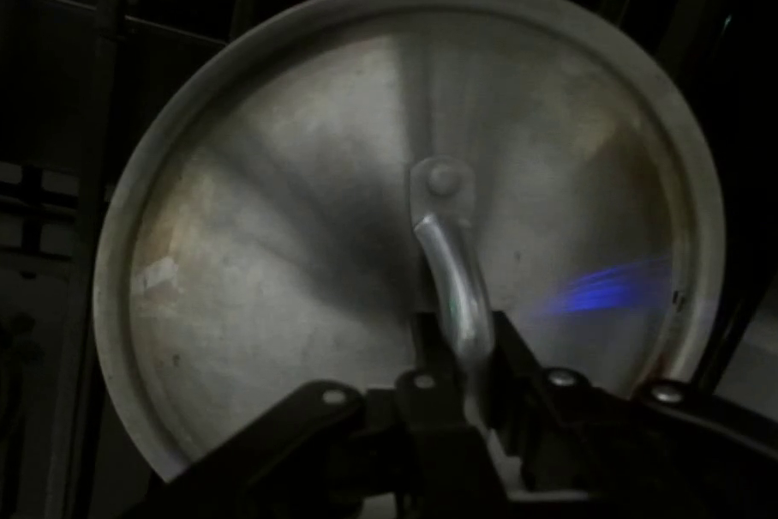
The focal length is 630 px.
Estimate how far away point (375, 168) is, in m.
0.18
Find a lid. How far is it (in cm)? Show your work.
Pixel: (260, 291)
Edge pixels: (97, 262), (706, 147)
Span in the image = √((706 - 97)² + (262 - 147)²) = 620 px
Physical span ≈ 18.0 cm
Depth = focal length × physical span / span in the image = 630 × 18.0 / 620 = 18.3 cm
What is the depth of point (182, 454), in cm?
20.1
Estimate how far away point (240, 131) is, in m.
0.17
